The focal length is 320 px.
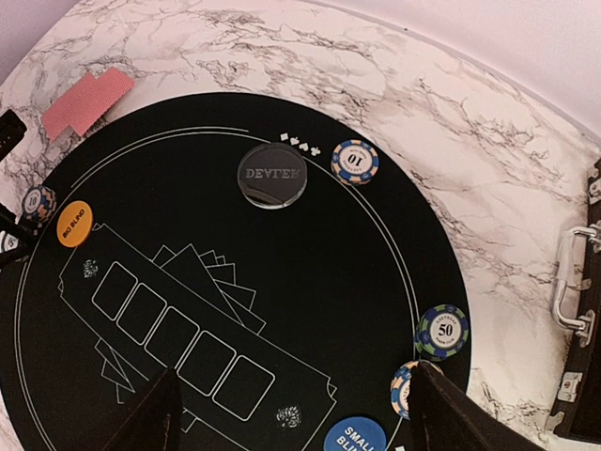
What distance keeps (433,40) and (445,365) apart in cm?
37.2

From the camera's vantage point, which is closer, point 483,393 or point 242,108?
point 483,393

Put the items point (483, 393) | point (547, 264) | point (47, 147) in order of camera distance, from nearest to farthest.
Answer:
1. point (483, 393)
2. point (547, 264)
3. point (47, 147)

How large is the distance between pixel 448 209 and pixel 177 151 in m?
0.259

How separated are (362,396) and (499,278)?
0.156 m

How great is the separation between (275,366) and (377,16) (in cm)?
42.4

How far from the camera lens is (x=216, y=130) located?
0.988 feet

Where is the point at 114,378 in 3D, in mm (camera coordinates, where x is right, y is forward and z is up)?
(-155, 230, -134)

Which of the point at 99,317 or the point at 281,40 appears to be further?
the point at 281,40

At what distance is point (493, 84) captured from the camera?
313mm

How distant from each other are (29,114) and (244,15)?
0.339 meters

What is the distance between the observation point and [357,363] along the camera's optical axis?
22.9 cm

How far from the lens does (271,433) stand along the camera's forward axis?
214 mm

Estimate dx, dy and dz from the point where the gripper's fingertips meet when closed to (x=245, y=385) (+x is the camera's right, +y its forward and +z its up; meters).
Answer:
(-0.038, 0.134, -0.073)

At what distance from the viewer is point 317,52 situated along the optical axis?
33.3cm

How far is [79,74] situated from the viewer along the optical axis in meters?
0.356

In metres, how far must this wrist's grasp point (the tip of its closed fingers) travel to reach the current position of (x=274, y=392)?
0.153

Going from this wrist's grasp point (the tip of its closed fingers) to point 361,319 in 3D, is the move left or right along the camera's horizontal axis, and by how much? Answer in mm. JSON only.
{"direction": "right", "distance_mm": 51}

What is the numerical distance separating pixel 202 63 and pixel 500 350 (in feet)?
1.396

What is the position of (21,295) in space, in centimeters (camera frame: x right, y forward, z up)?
(-29.2, 25.7, -7.7)

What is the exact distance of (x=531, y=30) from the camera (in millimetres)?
261

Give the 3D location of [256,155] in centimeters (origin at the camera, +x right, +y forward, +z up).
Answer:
(-3.2, 28.1, 6.0)

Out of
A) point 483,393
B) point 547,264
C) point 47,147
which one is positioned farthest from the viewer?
point 47,147

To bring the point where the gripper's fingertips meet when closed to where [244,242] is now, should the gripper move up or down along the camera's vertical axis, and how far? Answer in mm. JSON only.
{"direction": "up", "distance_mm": 36}

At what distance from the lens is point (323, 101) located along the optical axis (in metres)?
0.309

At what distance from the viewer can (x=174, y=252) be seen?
264mm
